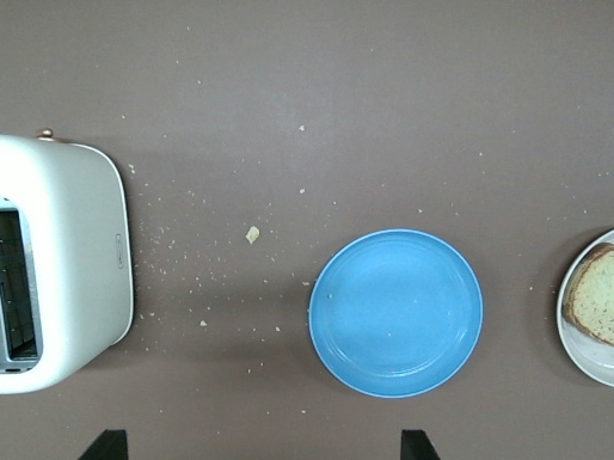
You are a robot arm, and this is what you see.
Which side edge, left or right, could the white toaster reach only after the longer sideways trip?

right

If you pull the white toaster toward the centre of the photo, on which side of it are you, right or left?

right

